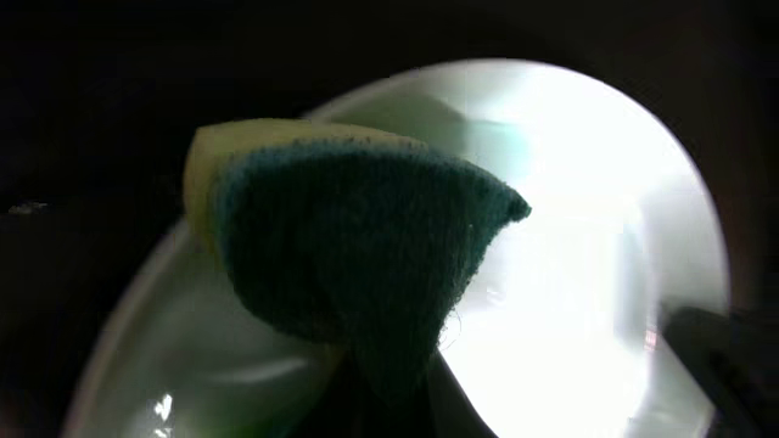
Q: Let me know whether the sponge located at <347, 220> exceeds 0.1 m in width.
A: Nope.
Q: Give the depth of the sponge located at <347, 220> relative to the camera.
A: It's about 0.074 m away.
